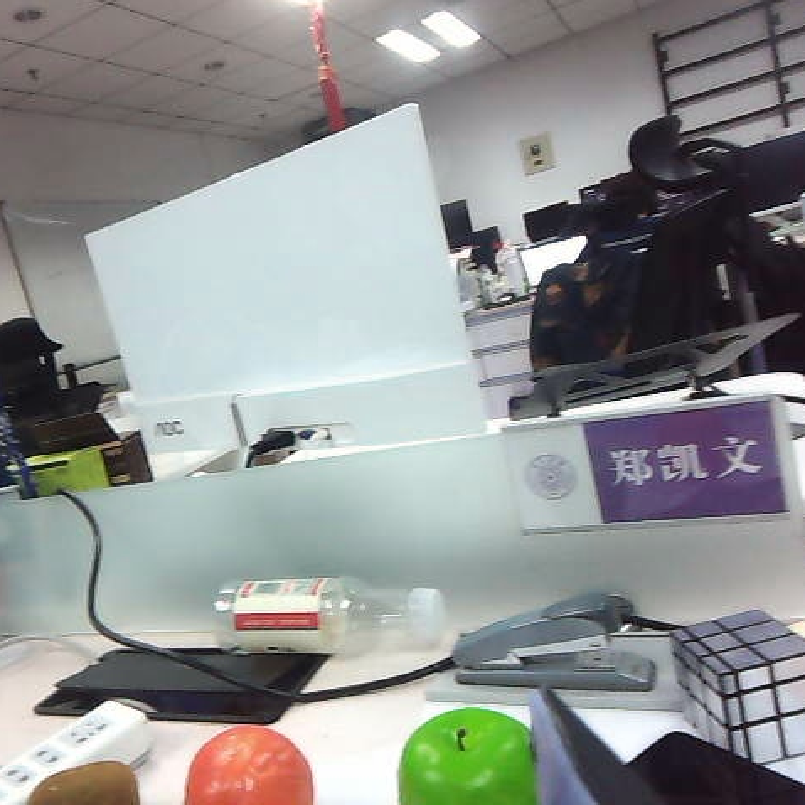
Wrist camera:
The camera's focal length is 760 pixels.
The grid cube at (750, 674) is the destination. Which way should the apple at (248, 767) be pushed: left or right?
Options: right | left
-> right
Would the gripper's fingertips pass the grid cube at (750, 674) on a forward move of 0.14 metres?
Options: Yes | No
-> No
